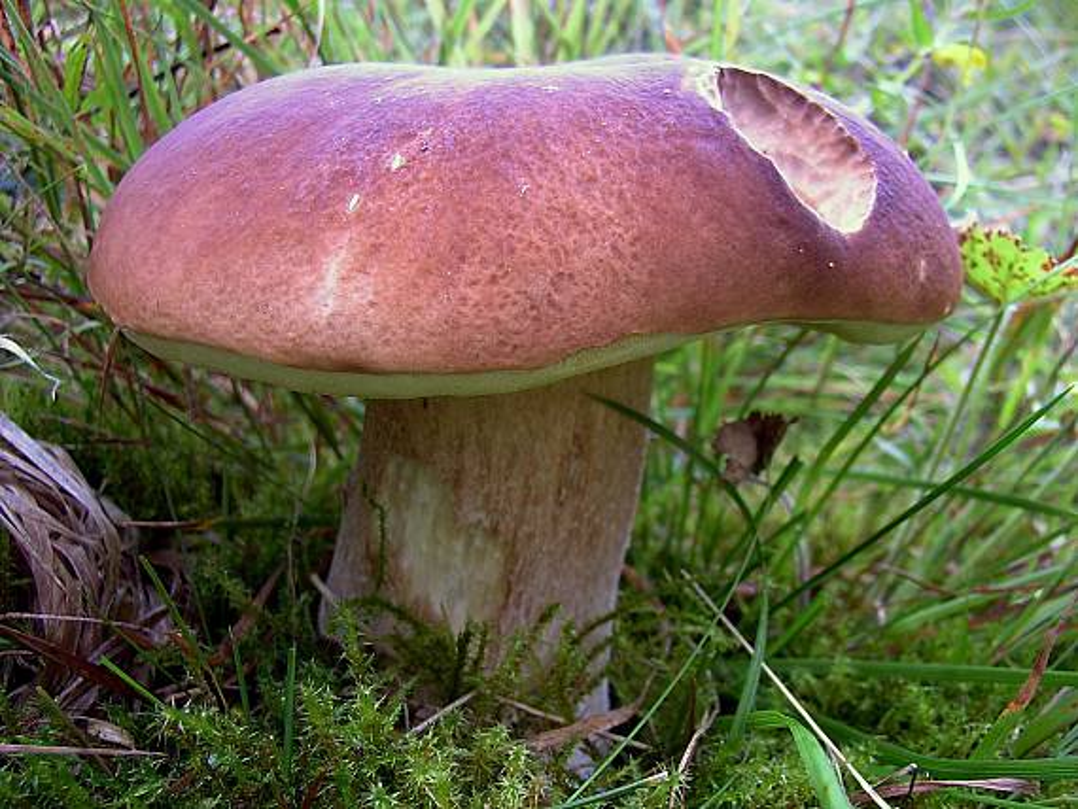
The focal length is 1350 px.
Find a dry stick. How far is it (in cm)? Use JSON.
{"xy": [564, 721], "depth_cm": 29.2}
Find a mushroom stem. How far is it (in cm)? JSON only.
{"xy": [498, 503], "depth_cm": 28.9}
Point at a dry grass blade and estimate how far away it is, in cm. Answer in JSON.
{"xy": [581, 728], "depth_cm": 29.0}
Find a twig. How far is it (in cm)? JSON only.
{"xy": [443, 713], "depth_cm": 27.4}
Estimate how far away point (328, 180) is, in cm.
23.3
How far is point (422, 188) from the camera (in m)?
0.229
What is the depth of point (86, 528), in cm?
28.9
